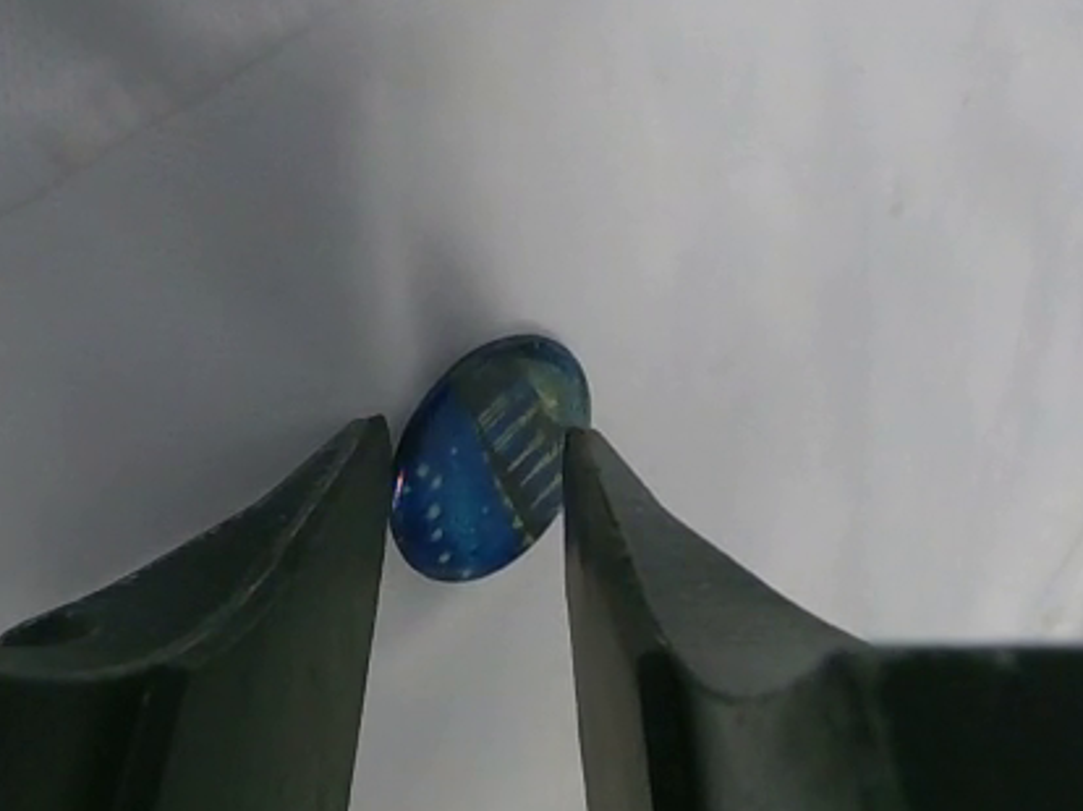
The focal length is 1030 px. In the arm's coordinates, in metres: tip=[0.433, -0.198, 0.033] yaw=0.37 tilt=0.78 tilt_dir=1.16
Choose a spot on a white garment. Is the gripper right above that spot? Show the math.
White garment: at (184, 64)
Where the gripper would land: (441, 423)
Error right in the picture ≈ -0.032 m
Error up in the picture ≈ 0.055 m
Picture right, in the arm's axes = (cos(yaw), sin(yaw)) = (cos(0.37), sin(0.37)) = (0.932, 0.362)
Picture up, in the arm's axes = (-sin(yaw), cos(yaw)) = (-0.362, 0.932)
Move = error right · picture right + error up · picture up = -0.032 · (0.932, 0.362) + 0.055 · (-0.362, 0.932) = (-0.050, 0.040) m
Goal = tip + move = (0.433, -0.198) + (-0.050, 0.040) = (0.383, -0.158) m
Length of the move = √((-0.050)² + 0.040²) = 0.064 m
Lined up (within 0.02 m)? 0.064 ≥ 0.02, so no
